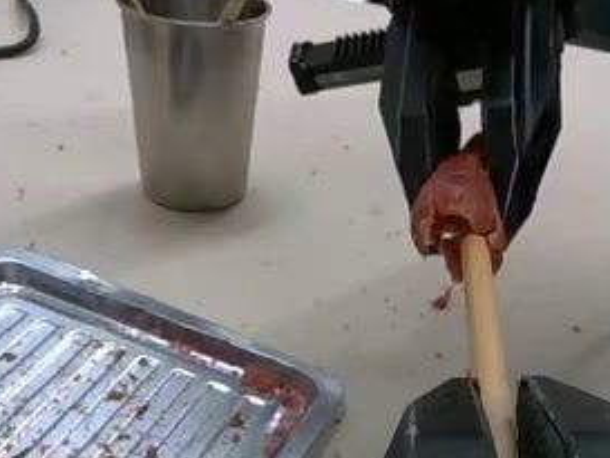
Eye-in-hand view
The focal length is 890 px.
**Guess how far the spot at pixel (309, 184) is from the lens. Measure in centimetres. Answer in a sentence.**
Measured from the camera, the spot at pixel (309, 184) is 44.9 cm away.

**What distance is there between the spot at pixel (21, 427) and the spot at pixel (309, 184) (centimetres)? Answer in a sentence.**
The distance of the spot at pixel (21, 427) from the spot at pixel (309, 184) is about 21.3 cm.

**how far away is the spot at pixel (235, 363) from the camera in this shot
Measure in centimetres. Answer in a sentence.**
The camera is separated from the spot at pixel (235, 363) by 30.6 cm.

**Can you tell how far the spot at pixel (179, 168) is from the camera (centimetres)? Answer in a sentence.**
The distance from the camera to the spot at pixel (179, 168) is 40.7 cm.

**What's the camera depth reading for the spot at pixel (450, 146) (centimetres)? Answer in a sentence.**
The camera is separated from the spot at pixel (450, 146) by 22.1 cm.

**Which has the larger distance to the camera, the spot at pixel (86, 237) or the spot at pixel (21, 427)? Answer in a sentence.**
Between the spot at pixel (21, 427) and the spot at pixel (86, 237), the one that lies farther from the camera is the spot at pixel (86, 237).

**How far away from the viewer does the spot at pixel (242, 3) sit (centimetres)? Answer in a sentence.**
Seen from the camera, the spot at pixel (242, 3) lies at a depth of 39.0 cm.

**Next, the distance between the spot at pixel (86, 237) and the spot at pixel (242, 3). Measure in centimetres. Answer in a sentence.**
From the spot at pixel (86, 237) to the spot at pixel (242, 3) it is 11.8 cm.

